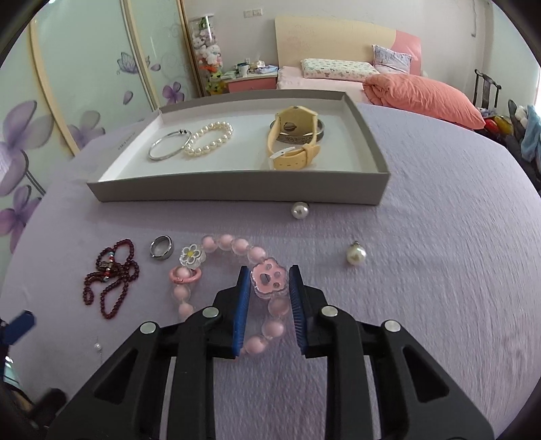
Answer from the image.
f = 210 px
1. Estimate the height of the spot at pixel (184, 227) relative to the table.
0.0 cm
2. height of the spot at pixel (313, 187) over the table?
2.0 cm
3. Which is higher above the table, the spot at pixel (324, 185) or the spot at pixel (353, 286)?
the spot at pixel (324, 185)
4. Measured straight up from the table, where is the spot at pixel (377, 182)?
2.7 cm
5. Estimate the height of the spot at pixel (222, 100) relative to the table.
2.3 cm
